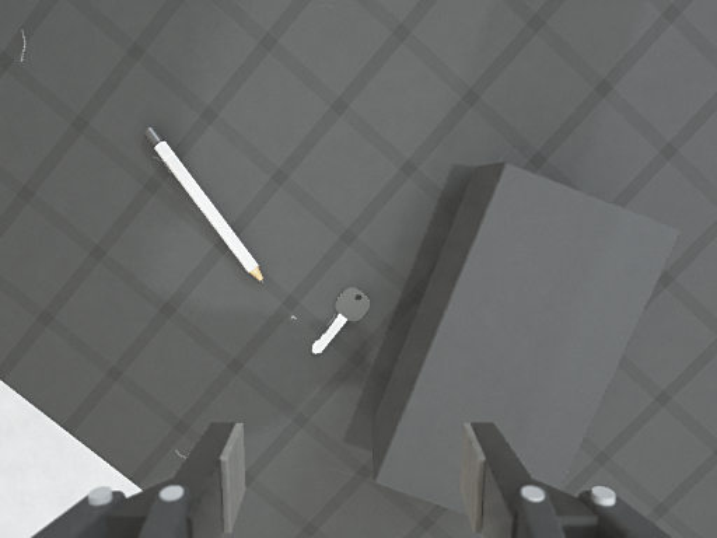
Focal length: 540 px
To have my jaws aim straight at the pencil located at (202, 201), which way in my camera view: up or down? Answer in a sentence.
The gripper, to aim squarely at the pencil located at (202, 201), must move in the image up.
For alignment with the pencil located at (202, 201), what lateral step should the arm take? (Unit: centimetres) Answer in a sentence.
For the fingers to line up with the pencil located at (202, 201), the hand should shift 8.8 centimetres to the left.
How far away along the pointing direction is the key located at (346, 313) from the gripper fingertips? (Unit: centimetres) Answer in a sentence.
Depth-wise, along the approach, the key located at (346, 313) lies in front of the fingers by 17.6 centimetres.
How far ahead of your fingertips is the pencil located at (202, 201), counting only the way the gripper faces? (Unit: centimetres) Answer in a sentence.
Ignoring sideways offset, the pencil located at (202, 201) is ahead of the fingertips along the gripper's pointing direction by 17.6 centimetres.
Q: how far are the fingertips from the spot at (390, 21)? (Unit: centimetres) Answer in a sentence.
Measured at the fingertips, my distance to the spot at (390, 21) is 24.6 centimetres.
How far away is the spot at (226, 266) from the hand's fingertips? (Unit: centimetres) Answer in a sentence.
The straight-line distance between the gripper tips and the spot at (226, 266) is 19.8 centimetres.
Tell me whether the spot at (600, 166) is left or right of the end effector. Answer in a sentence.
In this image, the spot at (600, 166) sits on the gripper's right.
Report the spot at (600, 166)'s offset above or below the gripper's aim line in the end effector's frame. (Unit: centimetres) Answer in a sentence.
The TCP, moving up or down in the tool frame to center on the spot at (600, 166), needs to go 8.2 centimetres up.
